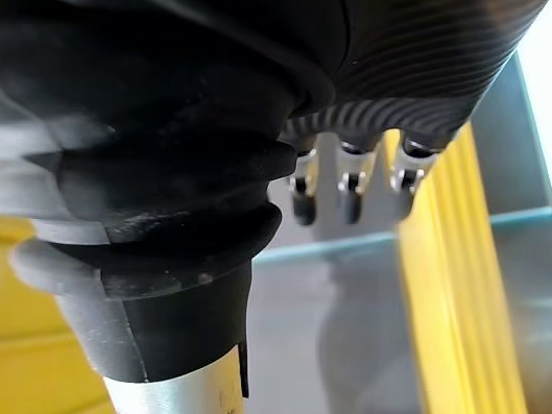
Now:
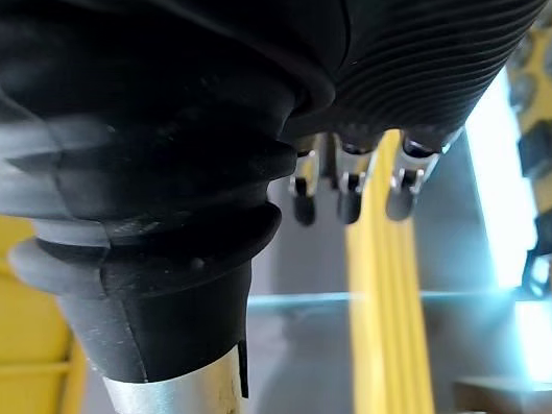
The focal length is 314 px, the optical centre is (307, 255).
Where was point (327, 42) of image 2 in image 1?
on the gripper
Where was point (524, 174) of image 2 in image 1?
out of view
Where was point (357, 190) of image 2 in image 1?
on the gripper
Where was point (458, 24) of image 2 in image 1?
on the gripper
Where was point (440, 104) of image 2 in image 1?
on the gripper
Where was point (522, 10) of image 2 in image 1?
on the gripper
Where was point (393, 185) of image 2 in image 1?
on the gripper
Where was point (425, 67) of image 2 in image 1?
on the gripper
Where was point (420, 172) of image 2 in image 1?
on the gripper
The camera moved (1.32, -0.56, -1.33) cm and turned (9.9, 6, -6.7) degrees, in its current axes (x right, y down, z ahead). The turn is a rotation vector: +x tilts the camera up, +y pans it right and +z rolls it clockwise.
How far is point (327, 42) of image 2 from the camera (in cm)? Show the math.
Match in image 1: it moves with the camera, so can't triangulate
Depth by eye ~ 5.6 cm
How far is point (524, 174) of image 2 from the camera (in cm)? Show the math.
Match in image 1: out of view, so can't triangulate
Depth by eye ~ 70.7 cm
